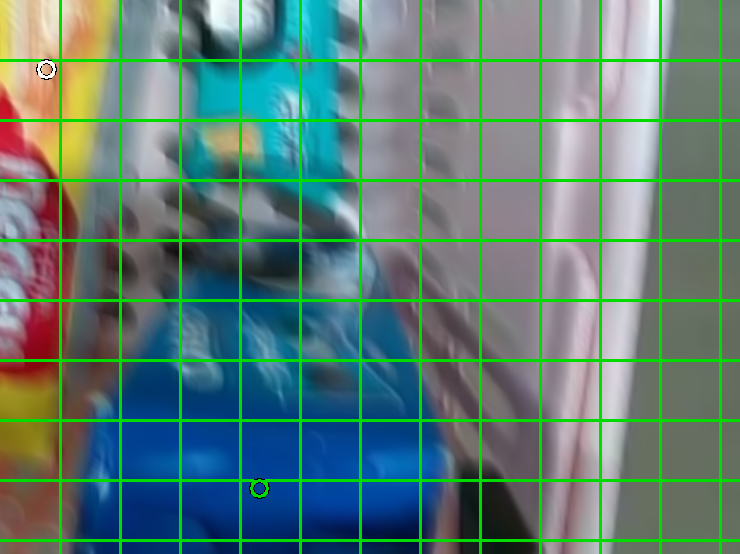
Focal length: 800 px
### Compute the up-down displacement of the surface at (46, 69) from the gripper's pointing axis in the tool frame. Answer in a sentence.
In the gripper's frame, the surface at (46, 69)'s up/down displacement from the approach line is 3.2 in up.

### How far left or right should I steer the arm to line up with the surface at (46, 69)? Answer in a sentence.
The side offset from the fingertips to the surface at (46, 69) works out to 1.9 in left.

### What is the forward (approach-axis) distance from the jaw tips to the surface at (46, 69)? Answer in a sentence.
The gripper's remaining advance to be level with the surface at (46, 69) is 2.2 in.

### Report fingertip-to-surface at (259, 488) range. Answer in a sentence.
Right now, the surface at (259, 488) is 0.9 in from the gripper tips.

